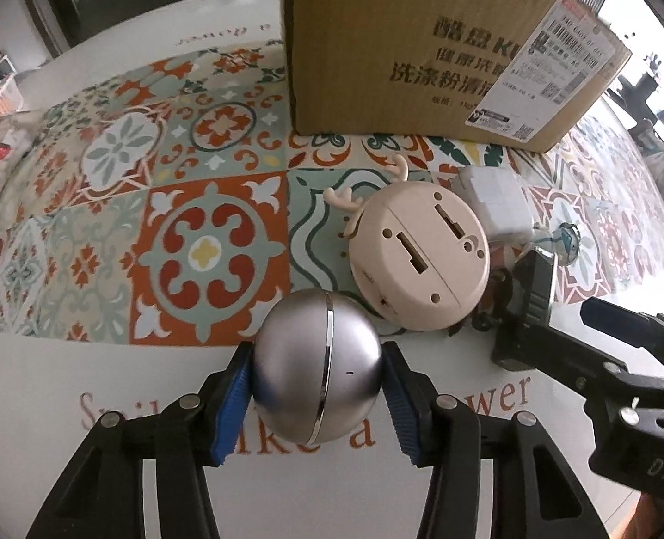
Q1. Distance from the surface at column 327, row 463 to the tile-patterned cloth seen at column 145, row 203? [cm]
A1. about 18.5 cm

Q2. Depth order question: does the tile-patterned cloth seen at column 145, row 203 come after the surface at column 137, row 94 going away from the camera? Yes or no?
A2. no

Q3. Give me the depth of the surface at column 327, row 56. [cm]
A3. about 11.2 cm

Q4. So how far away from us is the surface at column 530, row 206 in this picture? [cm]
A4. about 17.6 cm

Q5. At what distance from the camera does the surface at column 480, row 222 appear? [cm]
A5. about 13.7 cm

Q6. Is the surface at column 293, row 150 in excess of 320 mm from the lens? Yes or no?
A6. no

